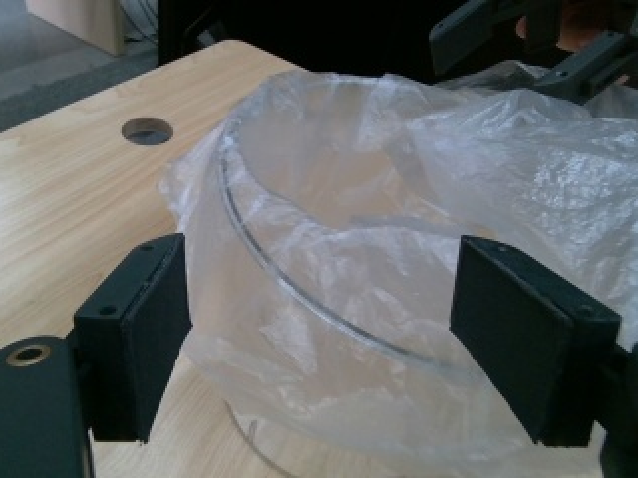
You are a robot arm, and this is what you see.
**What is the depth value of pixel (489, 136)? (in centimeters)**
Roughly 22.1 cm.

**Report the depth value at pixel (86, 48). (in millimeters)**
Around 1758 mm.

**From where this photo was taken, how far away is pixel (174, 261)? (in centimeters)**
9.0 cm.

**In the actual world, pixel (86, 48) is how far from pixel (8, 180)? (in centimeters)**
Around 178.4 cm, point to point.

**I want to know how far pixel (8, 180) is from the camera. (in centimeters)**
Around 32.7 cm.

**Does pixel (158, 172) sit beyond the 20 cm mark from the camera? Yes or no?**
Yes

